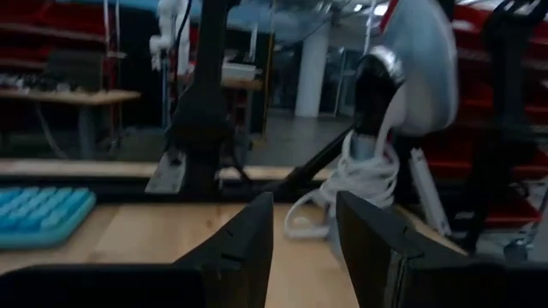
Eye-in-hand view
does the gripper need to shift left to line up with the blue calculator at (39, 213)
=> yes
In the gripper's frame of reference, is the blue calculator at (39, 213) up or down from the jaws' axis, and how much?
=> You need 4.4 inches down.
